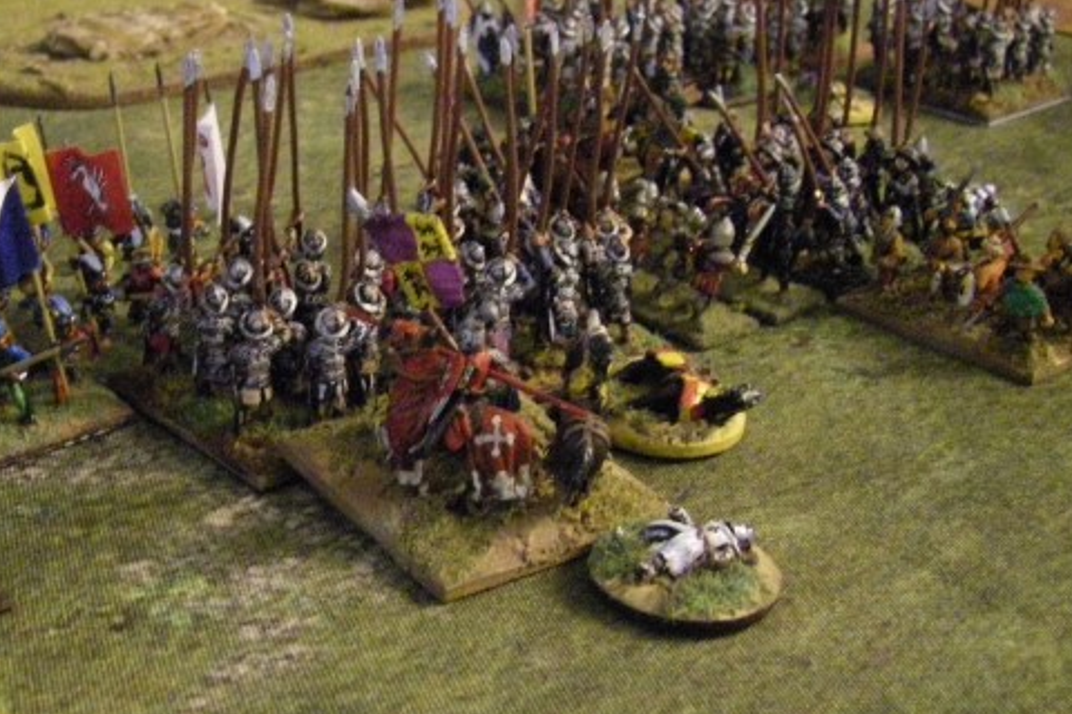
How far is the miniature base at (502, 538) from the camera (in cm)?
27.0
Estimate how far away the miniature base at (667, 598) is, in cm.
25.7
